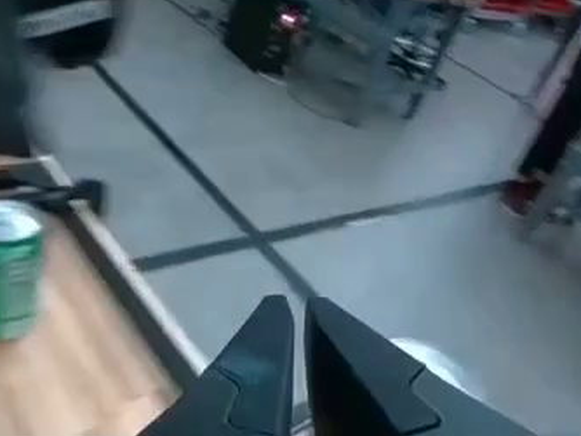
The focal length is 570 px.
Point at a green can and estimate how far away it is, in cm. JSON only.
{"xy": [2, 226], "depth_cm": 45.2}
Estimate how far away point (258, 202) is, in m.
2.329
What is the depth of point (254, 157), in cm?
263.0
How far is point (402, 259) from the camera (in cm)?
232.6
